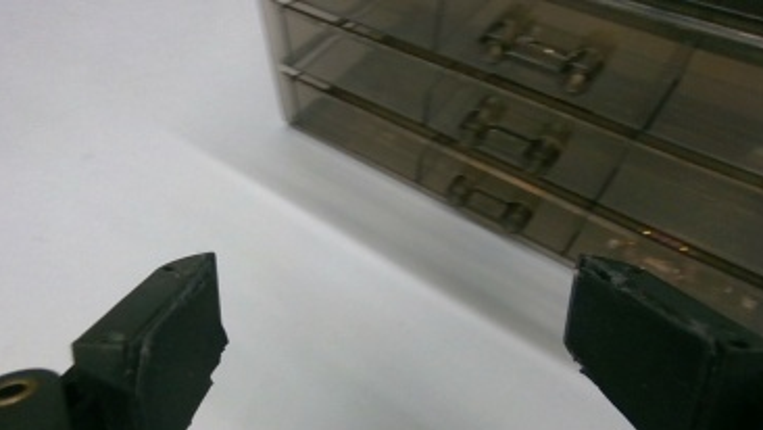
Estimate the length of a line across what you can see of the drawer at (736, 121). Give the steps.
Real span ≈ 2.7 cm
Endpoints: (722, 159), (759, 61)
Span in pixels = sqrt((759 - 722)^2 + (159 - 61)^2) = 105 px
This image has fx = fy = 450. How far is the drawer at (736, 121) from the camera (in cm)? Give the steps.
Distance = focal length * real span / span in pixels = 450 * 2.7 / 105 = 11.6 cm
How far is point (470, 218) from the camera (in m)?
0.206
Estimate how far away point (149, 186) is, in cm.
22.5
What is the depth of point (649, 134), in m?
0.132
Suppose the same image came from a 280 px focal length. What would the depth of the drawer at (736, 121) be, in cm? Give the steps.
Distance = focal length * real span / span in pixels = 280 * 2.7 / 105 = 7.2 cm
